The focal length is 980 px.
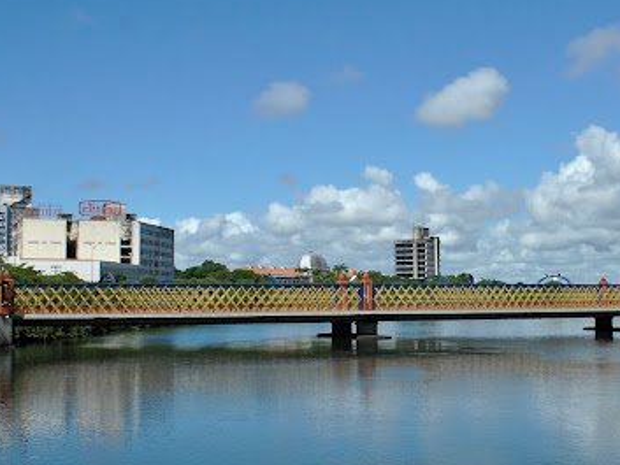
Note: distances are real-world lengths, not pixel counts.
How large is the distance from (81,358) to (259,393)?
22411mm

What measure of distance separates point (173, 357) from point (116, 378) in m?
14.8

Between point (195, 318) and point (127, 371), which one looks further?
point (195, 318)

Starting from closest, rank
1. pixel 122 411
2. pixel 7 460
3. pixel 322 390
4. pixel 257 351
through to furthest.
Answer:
1. pixel 7 460
2. pixel 122 411
3. pixel 322 390
4. pixel 257 351

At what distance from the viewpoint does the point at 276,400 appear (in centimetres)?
3915

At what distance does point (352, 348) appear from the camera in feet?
229

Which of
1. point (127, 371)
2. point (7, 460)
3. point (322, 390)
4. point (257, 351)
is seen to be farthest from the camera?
point (257, 351)

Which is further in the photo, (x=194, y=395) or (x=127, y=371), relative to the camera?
(x=127, y=371)

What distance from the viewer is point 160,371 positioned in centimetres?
5242

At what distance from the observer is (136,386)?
4449cm

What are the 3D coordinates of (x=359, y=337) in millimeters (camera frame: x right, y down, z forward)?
(3888, 8282, 76954)

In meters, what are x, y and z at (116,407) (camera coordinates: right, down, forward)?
(-7.19, 6.57, 37.20)

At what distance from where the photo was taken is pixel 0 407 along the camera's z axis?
3696cm

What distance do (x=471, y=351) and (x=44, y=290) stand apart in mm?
31067

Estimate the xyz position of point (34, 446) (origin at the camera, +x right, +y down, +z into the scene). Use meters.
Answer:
(-7.96, 6.21, 28.97)

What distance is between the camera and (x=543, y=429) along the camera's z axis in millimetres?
30560

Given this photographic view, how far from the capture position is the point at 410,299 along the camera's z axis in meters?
79.5

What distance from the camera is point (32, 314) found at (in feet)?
232

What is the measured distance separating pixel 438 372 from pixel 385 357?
37.6 feet

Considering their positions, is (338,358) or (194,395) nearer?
(194,395)

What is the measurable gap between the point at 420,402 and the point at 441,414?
3.45 m

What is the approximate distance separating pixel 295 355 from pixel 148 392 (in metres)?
22.8

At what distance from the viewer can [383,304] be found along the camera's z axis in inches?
3089
